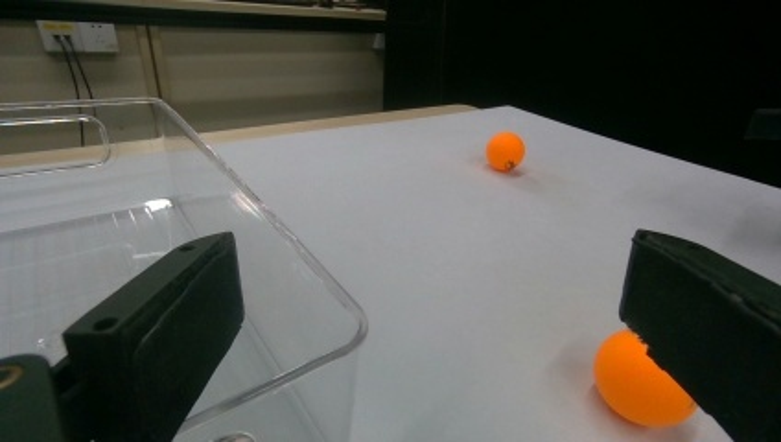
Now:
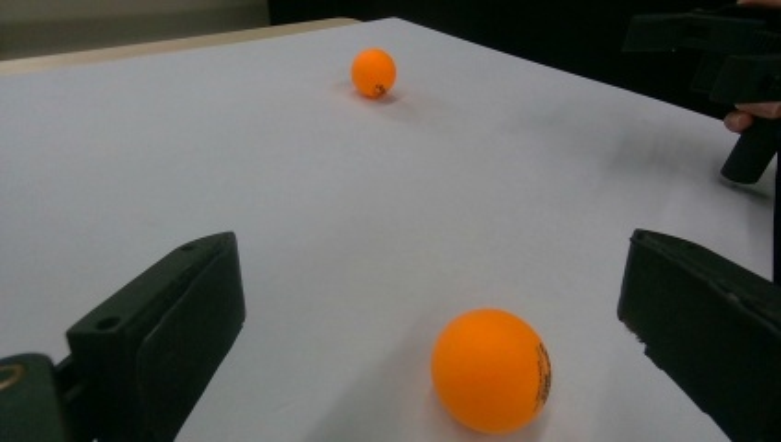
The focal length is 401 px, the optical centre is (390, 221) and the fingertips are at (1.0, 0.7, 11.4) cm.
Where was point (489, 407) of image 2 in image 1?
[645, 403]
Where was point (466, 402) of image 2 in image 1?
[625, 398]
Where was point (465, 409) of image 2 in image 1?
[625, 404]
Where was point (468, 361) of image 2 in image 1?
[627, 366]
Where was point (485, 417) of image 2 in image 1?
[641, 411]
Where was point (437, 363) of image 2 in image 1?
[598, 369]
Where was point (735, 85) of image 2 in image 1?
out of view
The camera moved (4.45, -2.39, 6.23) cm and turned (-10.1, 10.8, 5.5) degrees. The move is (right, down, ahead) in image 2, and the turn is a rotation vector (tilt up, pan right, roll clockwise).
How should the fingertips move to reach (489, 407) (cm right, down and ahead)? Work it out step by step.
Same point in image 1: (645, 403)
Lens distortion: small
Without the rotation = (645, 403) rotated by (10.1, -10.8, -5.5) degrees = (550, 293)
Parallax in y = 293 - 407 = -114 px
Pixels from centre = 293 - 221 = 72 px
Depth = (focal length * move down - pixels from centre * move ahead) / parallax = (401 * (-2.39) - 72 * 6.23) / (-114) = (-958.39 - 448.56) / (-114) = -1406.95 / (-114) = 12.3 cm
Right of the camera = (x - centre x) * depth / focal length = (489 - 390) * 12.3 / 401 = 3.0 cm
Down from the camera = (y - centre y) * depth / focal length = (407 - 221) * 12.3 / 401 = 5.7 cm
Offset = (right, down, depth) - fingertips = (3.0, 5.7, 12.3) - (1.0, 0.7, 11.4) = (2.0, 5.0, 0.9) cm
Is that point where the fingertips would close? no
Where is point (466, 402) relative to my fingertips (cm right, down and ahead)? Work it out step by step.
Same point in image 1: (625, 398)
Lens distortion: small
Without the rotation = (625, 398) rotated by (10.1, -10.8, -5.5) degrees = (534, 291)
Parallax in y = 291 - 402 = -111 px
Pixels from centre = 291 - 221 = 70 px
Depth = (focal length * move down - pixels from centre * move ahead) / parallax = (401 * (-2.39) - 70 * 6.23) / (-111) = (-958.39 - 436.1) / (-111) = -1394.49 / (-111) = 12.6 cm
Right of the camera = (x - centre x) * depth / focal length = (466 - 390) * 12.6 / 401 = 2.4 cm
Down from the camera = (y - centre y) * depth / focal length = (402 - 221) * 12.6 / 401 = 5.7 cm
Offset = (right, down, depth) - fingertips = (2.4, 5.7, 12.6) - (1.0, 0.7, 11.4) = (1.4, 5.0, 1.2) cm
Is that point where the fingertips would close? no
